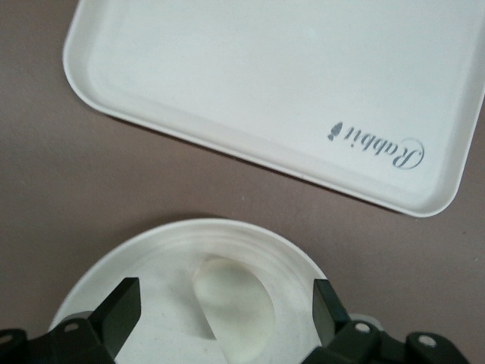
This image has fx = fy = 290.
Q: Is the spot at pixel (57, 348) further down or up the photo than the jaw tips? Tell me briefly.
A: The spot at pixel (57, 348) is further down in the photo.
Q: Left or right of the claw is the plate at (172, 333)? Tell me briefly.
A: From what I can see, left.
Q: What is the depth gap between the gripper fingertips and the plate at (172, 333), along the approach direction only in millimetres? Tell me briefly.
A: I'd say 33 mm.
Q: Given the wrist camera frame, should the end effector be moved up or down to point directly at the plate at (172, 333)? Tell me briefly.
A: Move down in the image.
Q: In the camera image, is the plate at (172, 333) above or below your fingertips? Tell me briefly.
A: The plate at (172, 333) appears below the fingertips in the camera image.
